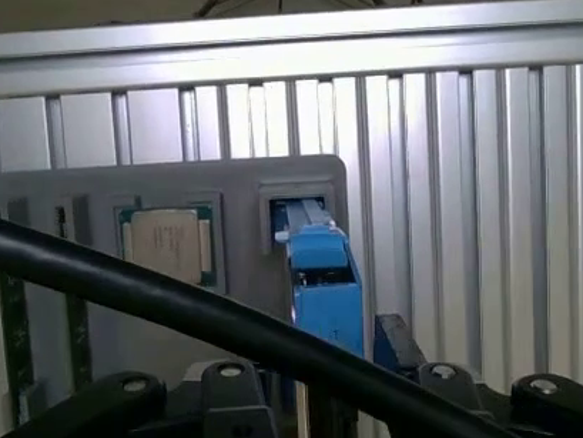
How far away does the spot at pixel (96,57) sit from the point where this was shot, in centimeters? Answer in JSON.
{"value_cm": 31.9}
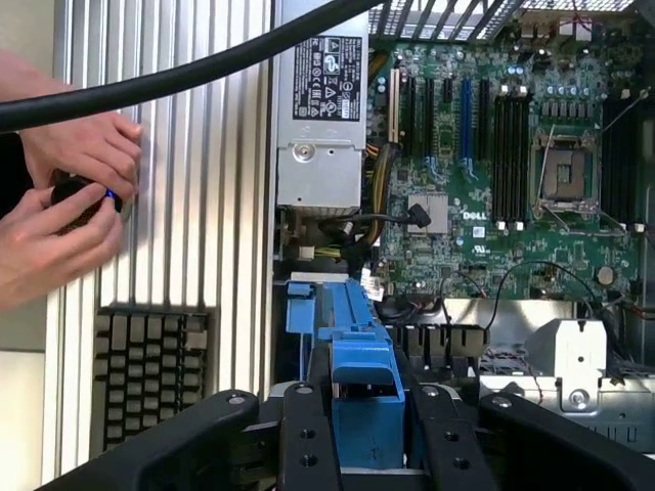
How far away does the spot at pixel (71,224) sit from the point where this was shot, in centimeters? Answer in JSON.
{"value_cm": 40.3}
